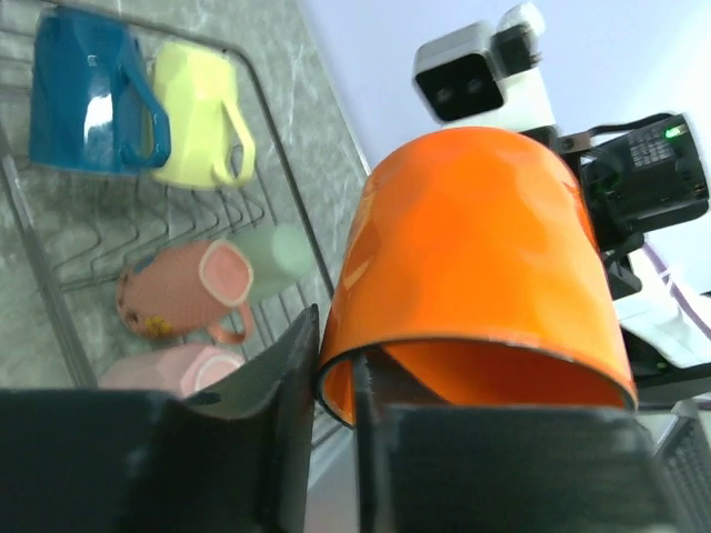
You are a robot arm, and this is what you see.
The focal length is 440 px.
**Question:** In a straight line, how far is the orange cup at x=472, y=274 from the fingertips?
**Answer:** Roughly 0.061 metres.

